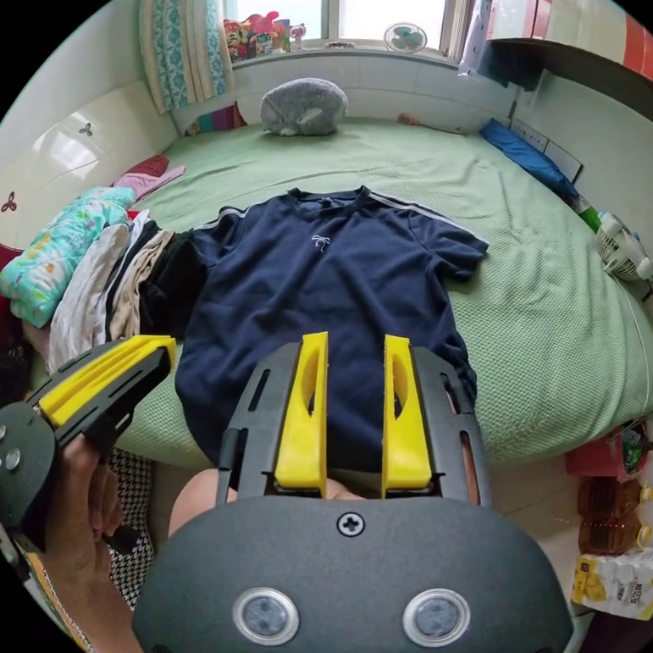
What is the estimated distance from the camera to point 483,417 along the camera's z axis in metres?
0.307

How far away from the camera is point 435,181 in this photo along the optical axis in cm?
67.0

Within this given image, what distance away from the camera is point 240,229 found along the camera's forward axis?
56.6 cm

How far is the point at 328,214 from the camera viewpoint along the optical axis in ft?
1.873

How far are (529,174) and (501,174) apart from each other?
0.917ft

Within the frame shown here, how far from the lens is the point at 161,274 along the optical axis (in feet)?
1.549

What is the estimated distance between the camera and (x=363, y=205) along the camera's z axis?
1.888 ft

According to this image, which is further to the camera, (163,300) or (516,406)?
(163,300)

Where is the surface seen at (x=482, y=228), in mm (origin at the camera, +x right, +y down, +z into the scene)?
(405, -274, 515)

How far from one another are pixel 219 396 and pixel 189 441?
0.120m

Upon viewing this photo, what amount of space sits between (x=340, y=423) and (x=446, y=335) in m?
0.220

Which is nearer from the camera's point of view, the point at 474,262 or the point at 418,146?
the point at 474,262

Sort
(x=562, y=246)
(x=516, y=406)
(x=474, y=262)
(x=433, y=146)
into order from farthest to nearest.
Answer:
(x=433, y=146) > (x=562, y=246) > (x=474, y=262) > (x=516, y=406)

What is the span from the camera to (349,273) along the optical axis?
470 mm

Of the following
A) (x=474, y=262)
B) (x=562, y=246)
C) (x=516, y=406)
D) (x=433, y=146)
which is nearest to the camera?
(x=516, y=406)

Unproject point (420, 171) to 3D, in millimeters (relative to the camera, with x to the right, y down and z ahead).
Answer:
(330, -591, 739)

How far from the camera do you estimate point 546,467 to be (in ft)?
2.019

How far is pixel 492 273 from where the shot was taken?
0.439 meters

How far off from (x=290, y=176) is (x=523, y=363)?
87.2cm

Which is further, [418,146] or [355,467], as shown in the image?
[418,146]

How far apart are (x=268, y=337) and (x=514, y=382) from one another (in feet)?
1.488

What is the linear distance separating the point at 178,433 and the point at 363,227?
601mm

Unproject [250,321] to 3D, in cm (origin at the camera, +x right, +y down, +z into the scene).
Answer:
(-14.5, -1.1, 43.9)
